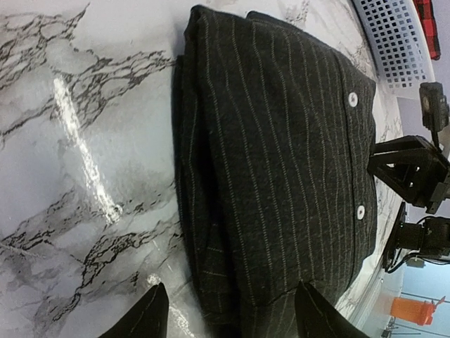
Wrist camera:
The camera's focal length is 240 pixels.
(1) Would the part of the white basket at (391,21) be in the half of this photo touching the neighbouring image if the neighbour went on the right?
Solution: yes
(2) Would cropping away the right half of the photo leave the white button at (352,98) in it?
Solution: no
